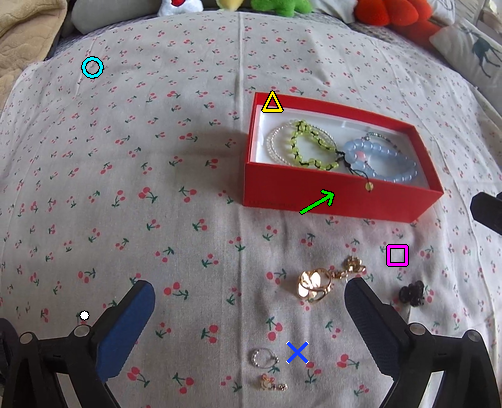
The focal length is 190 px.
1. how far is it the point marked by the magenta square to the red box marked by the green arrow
9.2 cm
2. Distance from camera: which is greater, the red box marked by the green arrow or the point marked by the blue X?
the red box marked by the green arrow
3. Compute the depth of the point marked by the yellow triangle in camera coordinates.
20.6 cm
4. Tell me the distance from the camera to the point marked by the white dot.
14.0 cm
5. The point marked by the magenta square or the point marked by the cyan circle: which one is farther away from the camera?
the point marked by the cyan circle
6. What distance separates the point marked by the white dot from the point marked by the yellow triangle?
25.7 cm
